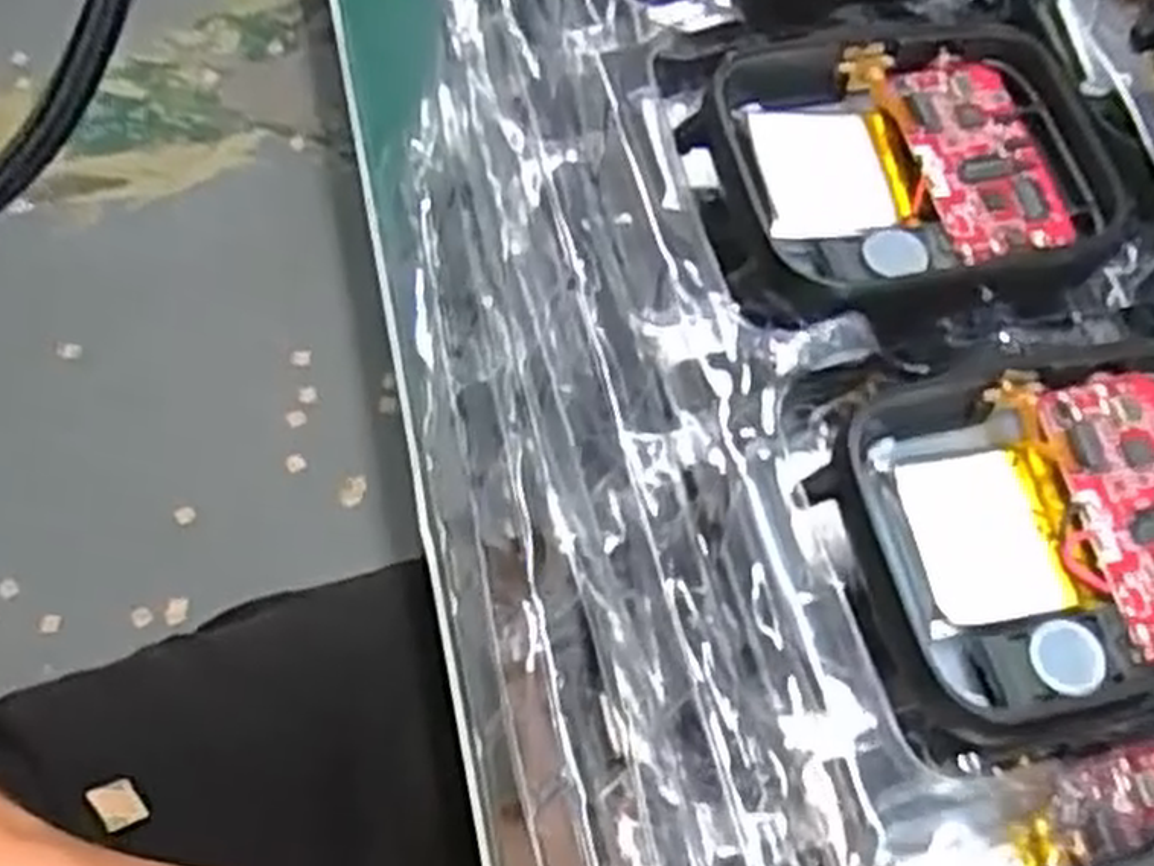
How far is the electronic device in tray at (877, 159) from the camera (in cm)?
13.5
